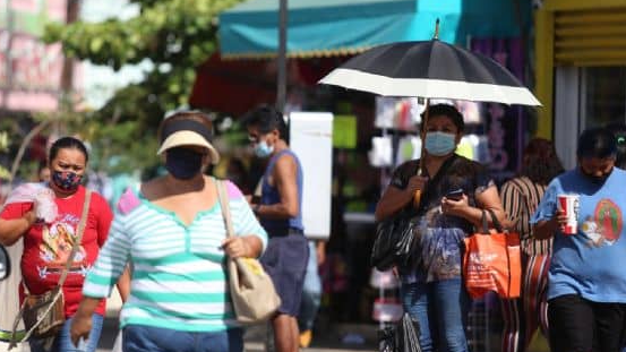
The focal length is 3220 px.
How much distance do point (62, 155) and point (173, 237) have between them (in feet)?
10.9

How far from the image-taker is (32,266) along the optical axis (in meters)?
15.9

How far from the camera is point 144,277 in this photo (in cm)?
1270

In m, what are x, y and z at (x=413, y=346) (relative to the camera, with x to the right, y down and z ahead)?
(0.53, 0.90, 16.89)

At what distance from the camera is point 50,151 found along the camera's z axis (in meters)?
16.0

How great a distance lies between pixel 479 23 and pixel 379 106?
154cm

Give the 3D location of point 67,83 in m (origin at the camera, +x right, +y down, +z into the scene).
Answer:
(-5.20, -1.97, 68.20)

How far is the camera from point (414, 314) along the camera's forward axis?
17248mm

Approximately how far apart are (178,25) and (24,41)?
25.0 m

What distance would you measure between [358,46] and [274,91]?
285 inches

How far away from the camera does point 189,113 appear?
13.0 metres

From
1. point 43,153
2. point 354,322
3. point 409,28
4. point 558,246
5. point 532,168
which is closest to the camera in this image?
point 558,246

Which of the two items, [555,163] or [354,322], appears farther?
[354,322]

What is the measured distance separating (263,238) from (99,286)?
0.74 m

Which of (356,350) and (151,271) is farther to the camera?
(356,350)

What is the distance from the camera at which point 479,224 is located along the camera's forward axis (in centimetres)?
1723

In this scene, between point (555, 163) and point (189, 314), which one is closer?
point (189, 314)

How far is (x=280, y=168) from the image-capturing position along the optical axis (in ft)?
65.1

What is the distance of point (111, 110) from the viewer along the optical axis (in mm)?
43695

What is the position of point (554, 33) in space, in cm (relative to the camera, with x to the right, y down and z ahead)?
(193, -114, 2579)

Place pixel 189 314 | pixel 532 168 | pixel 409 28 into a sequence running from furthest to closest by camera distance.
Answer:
pixel 409 28, pixel 532 168, pixel 189 314

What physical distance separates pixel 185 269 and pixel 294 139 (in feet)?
34.4

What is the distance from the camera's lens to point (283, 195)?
64.8ft
